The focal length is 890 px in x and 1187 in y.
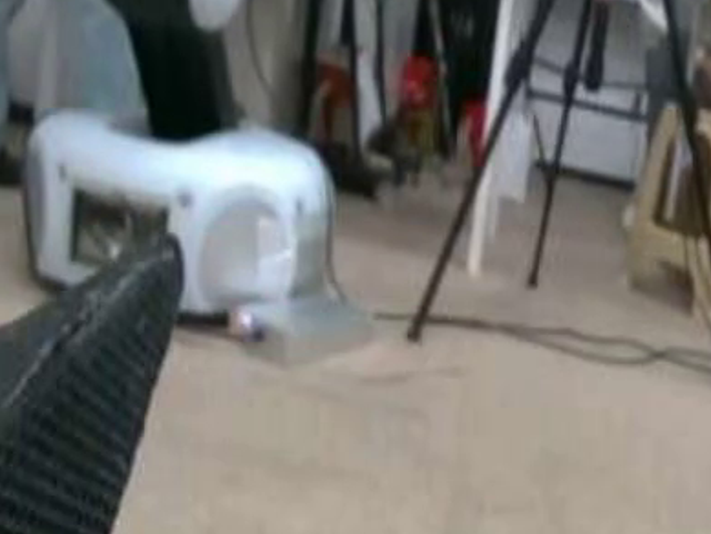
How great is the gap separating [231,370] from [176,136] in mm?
436

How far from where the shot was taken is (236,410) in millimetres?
1328

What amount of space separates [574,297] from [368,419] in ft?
3.607

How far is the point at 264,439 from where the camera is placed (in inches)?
49.68

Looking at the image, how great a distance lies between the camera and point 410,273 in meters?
2.240

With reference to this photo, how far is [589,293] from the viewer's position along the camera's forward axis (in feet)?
7.813

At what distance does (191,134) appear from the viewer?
1.745 meters

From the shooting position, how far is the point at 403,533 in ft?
3.536

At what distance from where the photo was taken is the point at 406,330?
5.953 ft

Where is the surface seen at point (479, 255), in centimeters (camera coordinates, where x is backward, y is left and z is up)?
(-240.0, -34.0, 2.4)

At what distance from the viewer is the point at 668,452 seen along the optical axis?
144.4 centimetres

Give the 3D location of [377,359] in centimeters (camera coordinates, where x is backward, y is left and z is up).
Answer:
(-164.7, -4.5, -12.6)

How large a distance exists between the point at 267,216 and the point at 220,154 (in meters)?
0.116

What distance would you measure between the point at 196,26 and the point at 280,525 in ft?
2.642

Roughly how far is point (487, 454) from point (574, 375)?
0.487 metres

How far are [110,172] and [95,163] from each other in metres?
0.031

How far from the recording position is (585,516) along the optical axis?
1.186 meters

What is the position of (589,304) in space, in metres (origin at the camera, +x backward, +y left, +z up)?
(-2.250, -0.605, -0.073)
